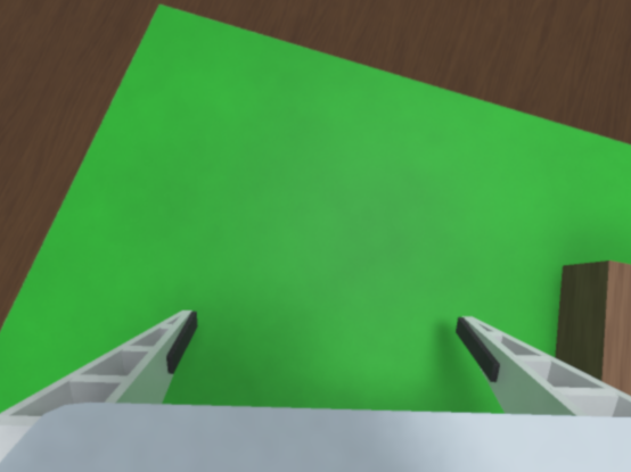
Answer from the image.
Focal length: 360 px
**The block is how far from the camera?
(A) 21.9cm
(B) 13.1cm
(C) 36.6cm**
(B) 13.1cm

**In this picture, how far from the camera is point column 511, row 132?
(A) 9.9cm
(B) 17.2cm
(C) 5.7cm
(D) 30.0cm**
(B) 17.2cm

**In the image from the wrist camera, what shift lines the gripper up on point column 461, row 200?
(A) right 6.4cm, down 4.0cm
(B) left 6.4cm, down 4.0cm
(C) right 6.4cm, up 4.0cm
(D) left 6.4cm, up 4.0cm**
(C) right 6.4cm, up 4.0cm

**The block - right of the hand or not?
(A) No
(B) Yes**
(B) Yes

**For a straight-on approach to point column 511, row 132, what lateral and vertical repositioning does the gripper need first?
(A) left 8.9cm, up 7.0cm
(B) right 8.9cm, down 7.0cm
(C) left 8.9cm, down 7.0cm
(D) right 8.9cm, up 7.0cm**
(D) right 8.9cm, up 7.0cm

